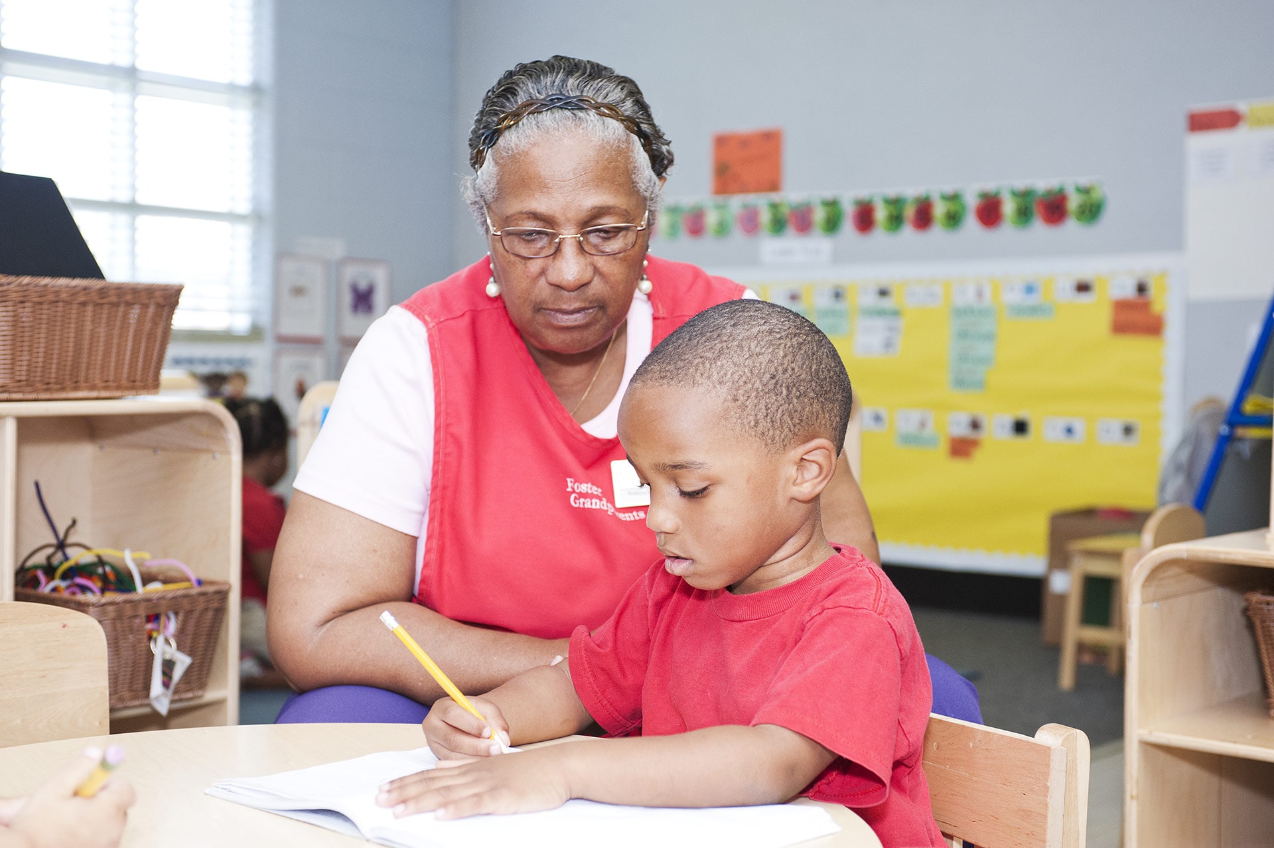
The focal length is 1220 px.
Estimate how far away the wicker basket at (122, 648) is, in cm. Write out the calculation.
Opposite edges: (21, 601), (226, 581)
True span ≈ 37.2 cm
Span in the image = √((226 - 21)² + (601 - 581)²) = 206 px
Distance = focal length × true span / span in the image = 1220 × 37.2 / 206 = 220.3 cm
